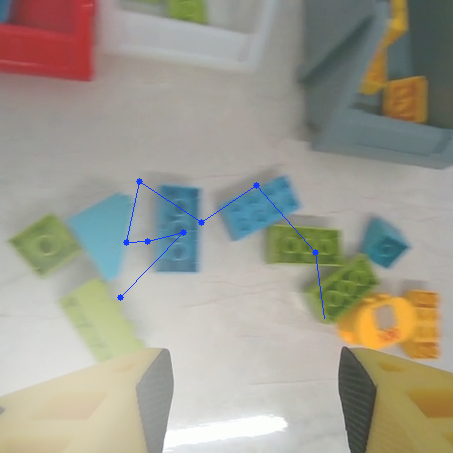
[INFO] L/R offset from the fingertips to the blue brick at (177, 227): Left: 2 inches
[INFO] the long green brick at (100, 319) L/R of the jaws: Left
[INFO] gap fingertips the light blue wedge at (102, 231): 7 inches
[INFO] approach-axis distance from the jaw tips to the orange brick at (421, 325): 8 inches
